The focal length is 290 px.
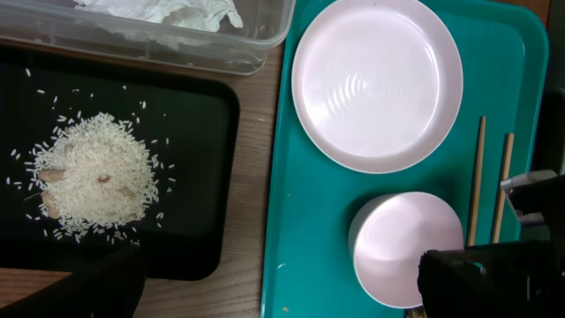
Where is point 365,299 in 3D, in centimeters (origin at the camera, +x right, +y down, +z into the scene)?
(9.5, 16.3, 33.3)

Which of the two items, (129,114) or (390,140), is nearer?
(129,114)

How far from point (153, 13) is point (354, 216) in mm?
280

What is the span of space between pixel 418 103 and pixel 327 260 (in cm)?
20.1

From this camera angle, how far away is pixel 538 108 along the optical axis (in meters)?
0.332

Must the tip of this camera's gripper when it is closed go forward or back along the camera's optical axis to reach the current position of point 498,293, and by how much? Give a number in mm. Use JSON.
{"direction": "back", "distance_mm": 30}

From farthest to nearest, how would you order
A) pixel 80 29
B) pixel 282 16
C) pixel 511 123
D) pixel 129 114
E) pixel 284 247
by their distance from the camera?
pixel 511 123 → pixel 284 247 → pixel 129 114 → pixel 80 29 → pixel 282 16

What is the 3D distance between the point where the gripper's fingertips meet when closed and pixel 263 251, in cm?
22.9

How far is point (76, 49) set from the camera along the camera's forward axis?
0.265m

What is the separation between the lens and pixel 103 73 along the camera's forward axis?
0.271 metres

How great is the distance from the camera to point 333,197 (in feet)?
1.040

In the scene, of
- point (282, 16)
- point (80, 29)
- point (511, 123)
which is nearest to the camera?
point (282, 16)

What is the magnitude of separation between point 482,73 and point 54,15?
1.336 feet

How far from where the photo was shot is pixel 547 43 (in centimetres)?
32.5

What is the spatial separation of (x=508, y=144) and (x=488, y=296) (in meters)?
0.355

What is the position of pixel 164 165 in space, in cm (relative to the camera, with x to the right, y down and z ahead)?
(-11.9, 0.6, 28.8)

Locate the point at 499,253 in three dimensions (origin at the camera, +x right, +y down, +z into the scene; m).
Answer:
(0.177, 0.077, 0.233)

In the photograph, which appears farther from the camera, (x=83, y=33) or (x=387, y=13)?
(x=387, y=13)

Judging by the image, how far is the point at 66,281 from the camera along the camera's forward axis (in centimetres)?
6.7

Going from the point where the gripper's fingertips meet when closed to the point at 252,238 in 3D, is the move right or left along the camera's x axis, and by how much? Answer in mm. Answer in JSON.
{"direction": "left", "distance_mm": 33}

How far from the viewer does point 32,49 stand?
0.258 m

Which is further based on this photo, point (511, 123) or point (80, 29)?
point (511, 123)

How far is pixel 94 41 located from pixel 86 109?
0.209 ft

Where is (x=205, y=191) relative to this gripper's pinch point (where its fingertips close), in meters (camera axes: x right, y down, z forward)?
(-0.080, -0.001, 0.201)

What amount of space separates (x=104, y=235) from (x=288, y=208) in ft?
0.615

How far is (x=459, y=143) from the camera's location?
33.3 centimetres

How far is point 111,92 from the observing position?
275mm
